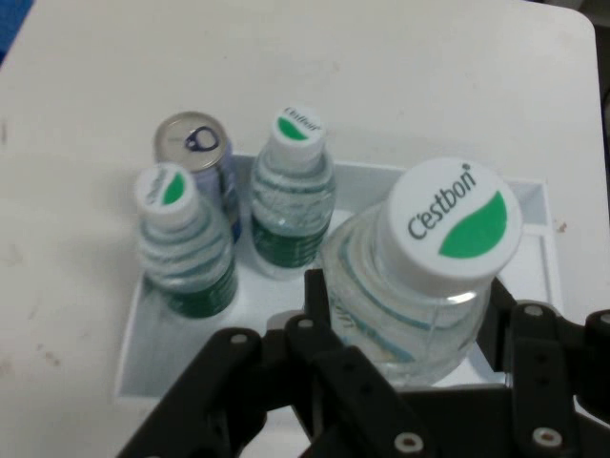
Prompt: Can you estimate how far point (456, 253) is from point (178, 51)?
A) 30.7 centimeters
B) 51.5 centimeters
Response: B

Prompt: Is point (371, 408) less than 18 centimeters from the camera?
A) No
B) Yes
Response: B

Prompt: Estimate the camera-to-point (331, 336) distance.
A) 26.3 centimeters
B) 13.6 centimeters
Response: B

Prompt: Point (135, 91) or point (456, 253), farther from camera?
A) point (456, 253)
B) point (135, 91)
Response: B

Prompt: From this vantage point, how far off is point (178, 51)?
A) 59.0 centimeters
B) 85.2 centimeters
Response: A

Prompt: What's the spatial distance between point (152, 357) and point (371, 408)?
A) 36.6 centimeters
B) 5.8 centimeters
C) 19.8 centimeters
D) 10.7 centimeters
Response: A

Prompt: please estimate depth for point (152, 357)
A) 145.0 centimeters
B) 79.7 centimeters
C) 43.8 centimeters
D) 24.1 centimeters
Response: C

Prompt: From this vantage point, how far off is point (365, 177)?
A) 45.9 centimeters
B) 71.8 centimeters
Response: A

